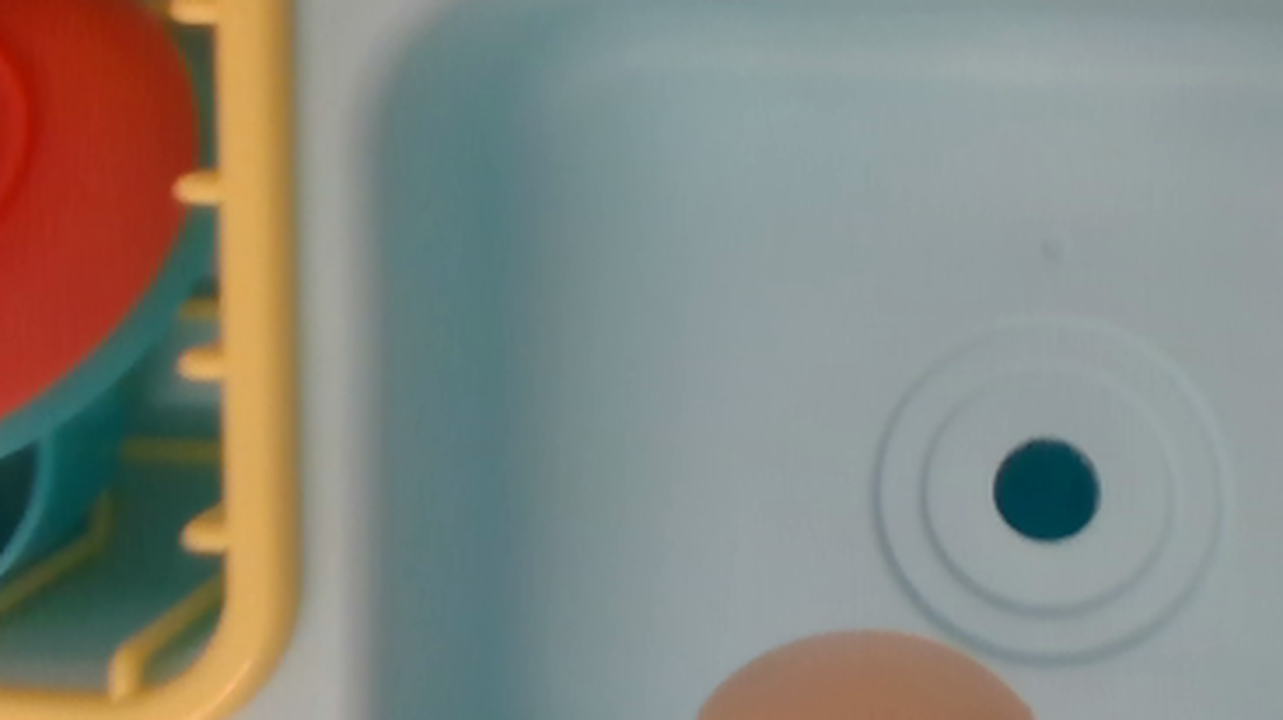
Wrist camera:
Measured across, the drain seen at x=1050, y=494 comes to 0.058 meters.
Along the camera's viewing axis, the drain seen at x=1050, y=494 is 0.363 meters out.
